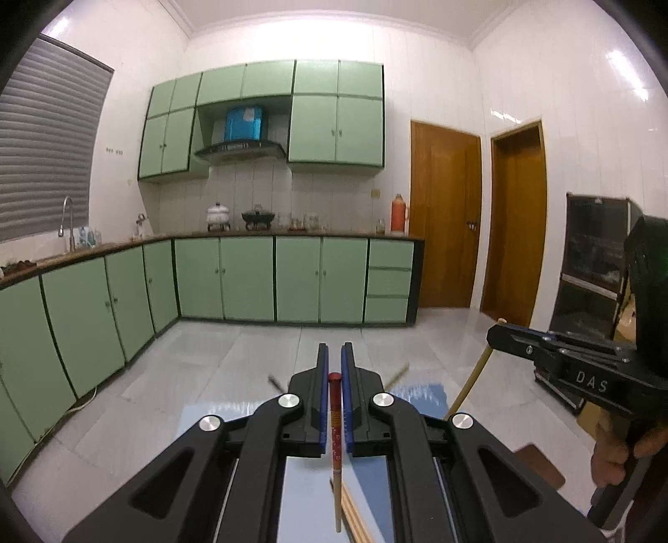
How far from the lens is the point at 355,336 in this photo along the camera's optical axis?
197.4cm

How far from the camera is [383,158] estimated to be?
74.16 inches

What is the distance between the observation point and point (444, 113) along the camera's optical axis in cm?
216.6

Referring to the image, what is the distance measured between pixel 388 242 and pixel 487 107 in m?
2.245

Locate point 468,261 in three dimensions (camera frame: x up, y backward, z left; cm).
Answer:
(25.8, -259.9, -151.4)

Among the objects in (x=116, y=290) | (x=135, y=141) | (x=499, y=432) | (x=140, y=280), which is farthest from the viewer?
(x=135, y=141)

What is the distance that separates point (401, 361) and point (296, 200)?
1712 mm

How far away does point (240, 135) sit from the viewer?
1.898m

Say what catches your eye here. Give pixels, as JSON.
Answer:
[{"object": "red-topped chopstick", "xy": [335, 413]}]

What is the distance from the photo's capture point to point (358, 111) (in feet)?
5.790

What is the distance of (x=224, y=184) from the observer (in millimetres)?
2274

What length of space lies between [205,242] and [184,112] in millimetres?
1296

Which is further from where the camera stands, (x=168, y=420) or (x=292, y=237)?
(x=292, y=237)

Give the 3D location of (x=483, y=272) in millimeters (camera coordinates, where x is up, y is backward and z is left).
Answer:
(131, -2539, -1685)

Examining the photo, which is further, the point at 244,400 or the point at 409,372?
the point at 409,372

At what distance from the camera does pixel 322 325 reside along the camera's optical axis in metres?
2.159

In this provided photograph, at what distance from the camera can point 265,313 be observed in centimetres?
207.0

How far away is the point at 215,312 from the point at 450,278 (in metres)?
2.418
